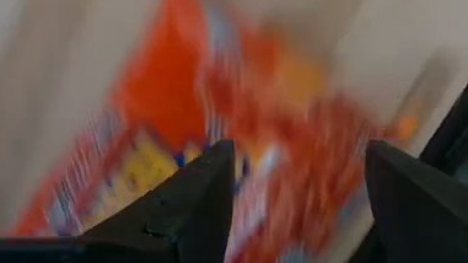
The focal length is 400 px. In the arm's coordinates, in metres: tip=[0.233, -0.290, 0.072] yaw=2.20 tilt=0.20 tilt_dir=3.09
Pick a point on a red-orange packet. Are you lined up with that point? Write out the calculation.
Red-orange packet: pixel (299, 151)
Where the gripper would land: (276, 112)
Gap right in the picture ~ 0.009 m
Gap up in the picture ~ -0.016 m
Picture right, in the arm's axes = (cos(yaw), sin(yaw)) = (cos(2.20), sin(2.20)) = (-0.589, 0.808)
Picture up, in the arm's axes = (-sin(yaw), cos(yaw)) = (-0.808, -0.589)
Move = gap right * picture right + gap up * picture up = 0.009 * (-0.589, 0.808) + (-0.016) * (-0.808, -0.589) = (0.008, 0.017) m
Target = tip + move = (0.233, -0.290) + (0.008, 0.017) = (0.241, -0.273) m
Length of the move = sqrt(0.008**2 + 0.017**2) = 0.019 m
Lined up (within 0.02 m)? 0.019 < 0.02, so yes
